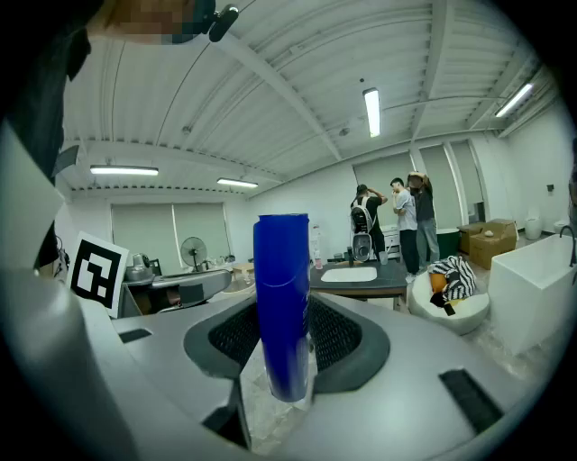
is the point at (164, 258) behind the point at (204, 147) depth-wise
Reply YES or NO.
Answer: YES
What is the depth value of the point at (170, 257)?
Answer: 2.97 m
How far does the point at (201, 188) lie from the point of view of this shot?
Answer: 3.63 m
